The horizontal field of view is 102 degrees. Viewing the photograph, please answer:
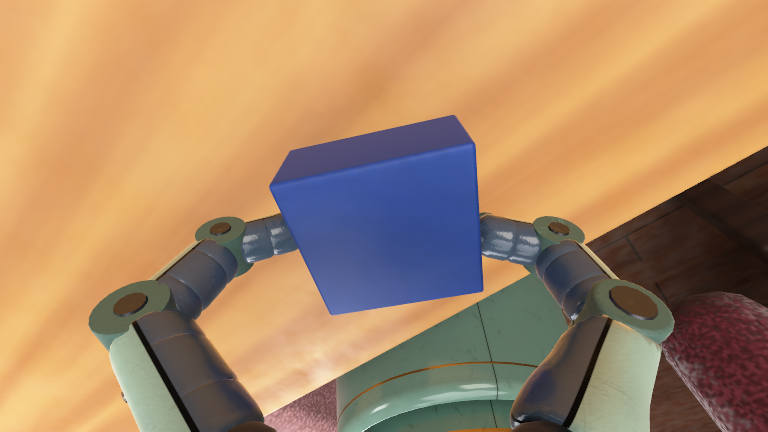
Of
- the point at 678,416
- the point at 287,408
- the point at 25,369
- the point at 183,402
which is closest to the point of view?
the point at 183,402

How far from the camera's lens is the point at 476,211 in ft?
0.232

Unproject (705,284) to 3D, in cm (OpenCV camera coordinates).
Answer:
(93.9, 20.0, 91.7)

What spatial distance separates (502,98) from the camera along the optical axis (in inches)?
5.62

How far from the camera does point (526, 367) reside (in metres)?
0.293

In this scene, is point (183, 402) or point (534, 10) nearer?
point (183, 402)

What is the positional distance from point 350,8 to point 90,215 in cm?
18.3

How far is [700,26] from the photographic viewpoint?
12.7 cm

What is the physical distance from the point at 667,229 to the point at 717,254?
0.200m

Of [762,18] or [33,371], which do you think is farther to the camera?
[33,371]

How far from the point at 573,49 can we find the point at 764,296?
4.538 ft

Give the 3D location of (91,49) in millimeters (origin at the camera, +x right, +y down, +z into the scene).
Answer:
(-121, -69, 130)

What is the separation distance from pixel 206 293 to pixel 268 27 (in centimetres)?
11.2

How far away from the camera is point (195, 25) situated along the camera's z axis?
0.126 meters

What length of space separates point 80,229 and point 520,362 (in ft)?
1.152

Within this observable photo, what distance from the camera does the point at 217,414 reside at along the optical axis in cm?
3.9

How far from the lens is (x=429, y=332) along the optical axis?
1.056 feet

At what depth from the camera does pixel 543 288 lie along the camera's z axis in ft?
1.296

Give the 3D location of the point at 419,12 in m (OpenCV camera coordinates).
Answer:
(0.014, -0.080, 0.123)

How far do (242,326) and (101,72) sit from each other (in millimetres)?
180

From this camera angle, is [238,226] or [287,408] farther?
[287,408]

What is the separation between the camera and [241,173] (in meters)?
0.164

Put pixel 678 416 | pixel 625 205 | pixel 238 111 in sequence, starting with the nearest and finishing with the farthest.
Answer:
1. pixel 238 111
2. pixel 625 205
3. pixel 678 416
